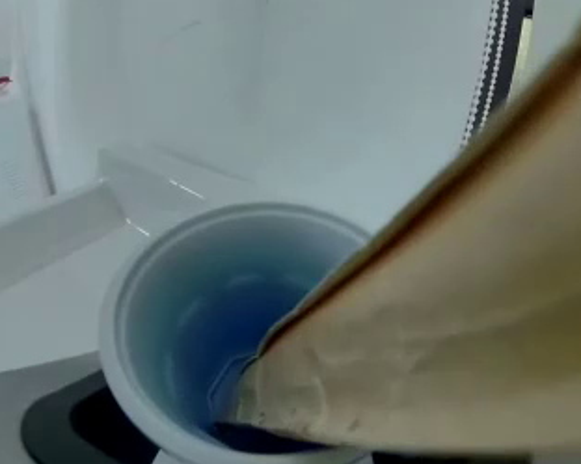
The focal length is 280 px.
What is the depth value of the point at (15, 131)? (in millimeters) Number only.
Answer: 603
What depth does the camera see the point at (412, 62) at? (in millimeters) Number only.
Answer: 208
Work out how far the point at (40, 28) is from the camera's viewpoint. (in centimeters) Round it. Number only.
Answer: 38
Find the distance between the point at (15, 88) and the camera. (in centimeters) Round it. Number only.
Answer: 56
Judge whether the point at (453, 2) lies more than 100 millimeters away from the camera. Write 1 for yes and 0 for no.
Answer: 1
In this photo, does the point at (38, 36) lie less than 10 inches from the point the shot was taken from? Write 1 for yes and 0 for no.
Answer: 0
